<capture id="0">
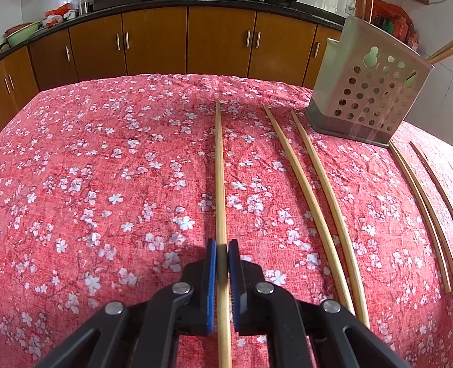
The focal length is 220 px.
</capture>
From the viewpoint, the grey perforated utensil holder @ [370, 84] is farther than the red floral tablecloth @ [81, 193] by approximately 35 millimeters.
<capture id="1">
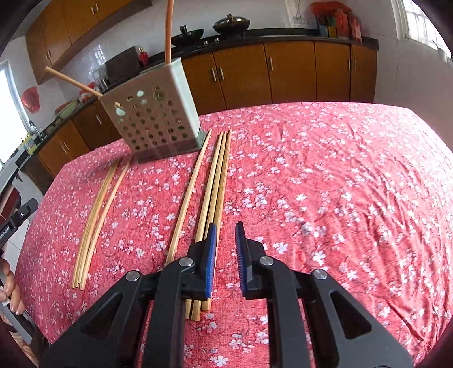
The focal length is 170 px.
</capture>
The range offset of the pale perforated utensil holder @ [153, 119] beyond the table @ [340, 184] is 58 millimeters.
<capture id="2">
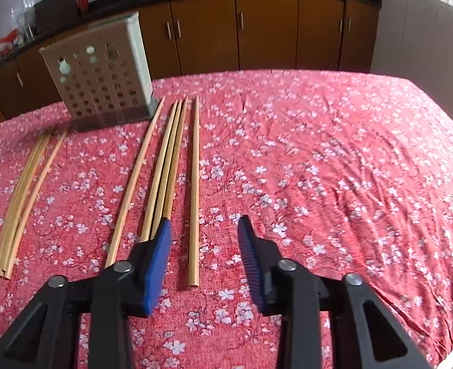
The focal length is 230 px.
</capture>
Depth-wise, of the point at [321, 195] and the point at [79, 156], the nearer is the point at [321, 195].
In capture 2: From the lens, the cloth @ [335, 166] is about 232 millimeters away.
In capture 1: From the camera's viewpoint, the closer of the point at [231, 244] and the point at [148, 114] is the point at [231, 244].
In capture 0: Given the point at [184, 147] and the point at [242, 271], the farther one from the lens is the point at [184, 147].
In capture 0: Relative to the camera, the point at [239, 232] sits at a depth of 142 millimeters.
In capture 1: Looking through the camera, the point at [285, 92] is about 1257 millimeters away.
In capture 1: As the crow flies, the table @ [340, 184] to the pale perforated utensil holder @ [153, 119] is 270 millimeters.
